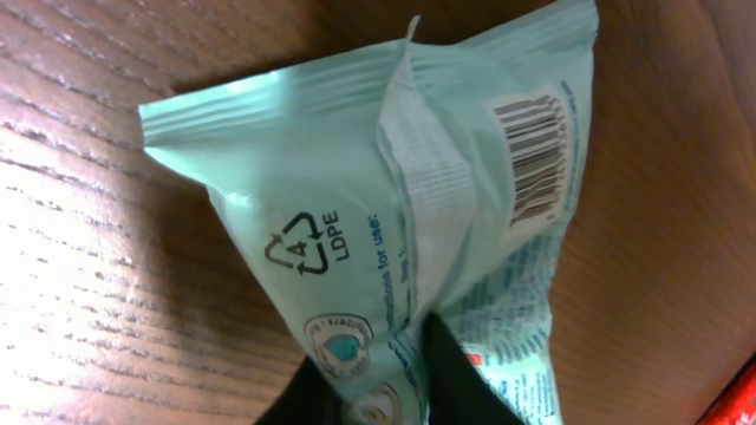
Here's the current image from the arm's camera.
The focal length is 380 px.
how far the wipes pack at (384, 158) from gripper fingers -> About 1.9 inches.
